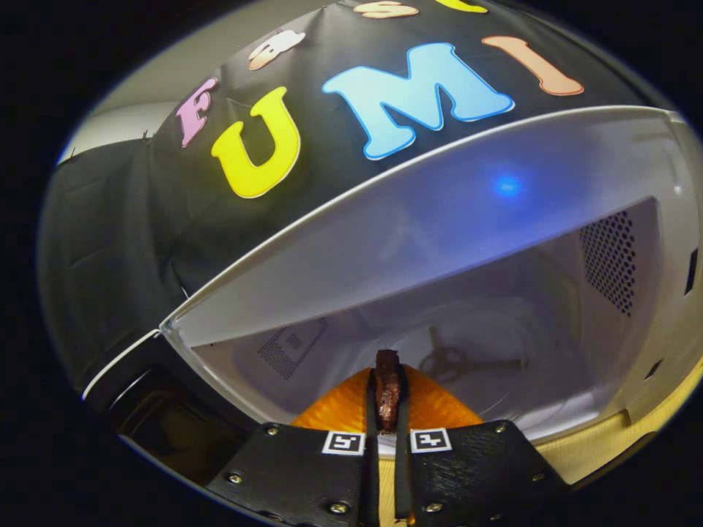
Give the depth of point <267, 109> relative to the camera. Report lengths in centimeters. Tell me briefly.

In this image, the depth of point <267, 109> is roughly 50 cm.

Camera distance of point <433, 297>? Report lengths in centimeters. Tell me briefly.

The estimated depth of point <433, 297> from the camera is 32 cm.

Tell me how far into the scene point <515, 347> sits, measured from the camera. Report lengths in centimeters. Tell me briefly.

Point <515, 347> is at a depth of 18 cm.

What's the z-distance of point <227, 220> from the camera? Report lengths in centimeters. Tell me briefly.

The distance between the lens and point <227, 220> is 64 cm.

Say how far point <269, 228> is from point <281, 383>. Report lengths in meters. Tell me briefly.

Point <269, 228> and point <281, 383> are 0.48 m apart.

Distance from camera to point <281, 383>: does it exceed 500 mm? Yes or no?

No

